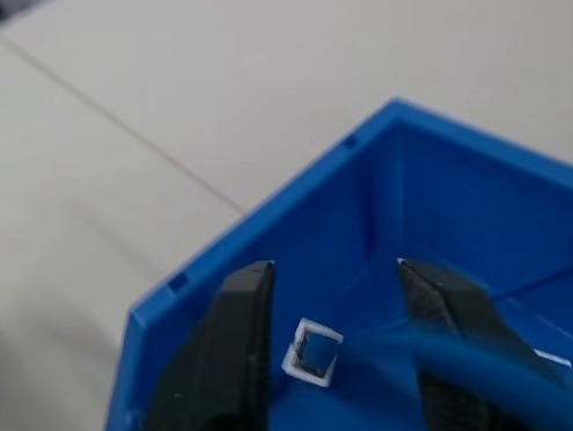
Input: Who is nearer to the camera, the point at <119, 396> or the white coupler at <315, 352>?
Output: the point at <119, 396>
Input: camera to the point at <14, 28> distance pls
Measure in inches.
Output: I'd say 24.9 in.
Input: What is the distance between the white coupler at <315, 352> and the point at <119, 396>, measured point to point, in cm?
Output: I get 8.7 cm.
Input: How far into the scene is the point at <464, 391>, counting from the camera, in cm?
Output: Maybe 6.5 cm.
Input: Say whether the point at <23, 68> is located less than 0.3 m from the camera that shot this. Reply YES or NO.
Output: NO
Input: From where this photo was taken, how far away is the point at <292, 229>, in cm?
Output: I'd say 18.9 cm.
